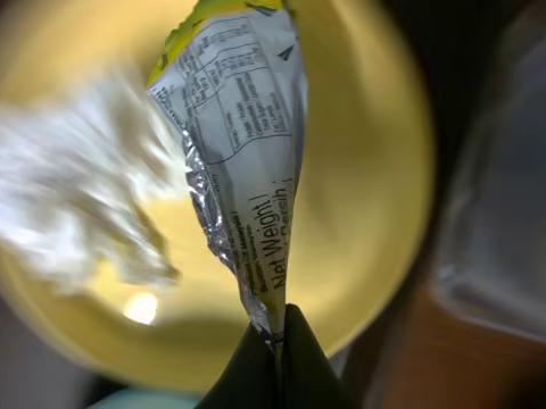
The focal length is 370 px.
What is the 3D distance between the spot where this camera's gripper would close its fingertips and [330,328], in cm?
7.2

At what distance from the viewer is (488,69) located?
16.1 centimetres

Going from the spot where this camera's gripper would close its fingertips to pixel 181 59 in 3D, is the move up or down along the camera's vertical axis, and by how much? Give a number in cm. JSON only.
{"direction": "up", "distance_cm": 7.1}

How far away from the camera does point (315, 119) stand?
16.3cm

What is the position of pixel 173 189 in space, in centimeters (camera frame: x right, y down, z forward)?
(-4.5, -0.7, 16.6)

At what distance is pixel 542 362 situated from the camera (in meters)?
0.172

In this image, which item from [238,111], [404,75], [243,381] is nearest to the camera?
[243,381]

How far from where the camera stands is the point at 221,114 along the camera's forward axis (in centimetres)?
8.7

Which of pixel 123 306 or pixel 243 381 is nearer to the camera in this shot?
pixel 243 381

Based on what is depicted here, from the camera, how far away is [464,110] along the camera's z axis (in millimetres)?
163

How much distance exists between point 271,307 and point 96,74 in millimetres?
137

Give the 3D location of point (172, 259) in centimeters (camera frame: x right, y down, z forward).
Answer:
(-4.6, 2.5, 16.8)

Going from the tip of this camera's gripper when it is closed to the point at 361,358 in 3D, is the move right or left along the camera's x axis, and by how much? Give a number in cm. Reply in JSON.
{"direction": "right", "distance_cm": 4.2}

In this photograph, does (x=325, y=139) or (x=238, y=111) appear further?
(x=325, y=139)

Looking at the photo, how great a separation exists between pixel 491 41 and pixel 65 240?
20.5 cm

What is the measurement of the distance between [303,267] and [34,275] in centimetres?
11.7

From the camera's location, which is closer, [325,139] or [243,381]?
[243,381]

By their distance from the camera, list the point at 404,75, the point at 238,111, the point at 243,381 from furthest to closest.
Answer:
the point at 404,75 > the point at 238,111 > the point at 243,381

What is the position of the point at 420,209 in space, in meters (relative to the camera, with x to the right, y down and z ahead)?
(0.062, 0.002, 0.156)

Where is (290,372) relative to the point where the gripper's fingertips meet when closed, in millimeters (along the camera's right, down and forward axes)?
(4, -5, -31)

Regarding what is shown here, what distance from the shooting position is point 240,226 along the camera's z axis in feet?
0.279

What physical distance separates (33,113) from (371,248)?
15.2cm

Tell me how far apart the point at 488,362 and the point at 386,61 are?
0.145m

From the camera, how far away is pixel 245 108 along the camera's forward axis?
0.283ft

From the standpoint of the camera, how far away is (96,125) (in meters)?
0.154

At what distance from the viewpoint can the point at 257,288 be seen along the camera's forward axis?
0.277ft
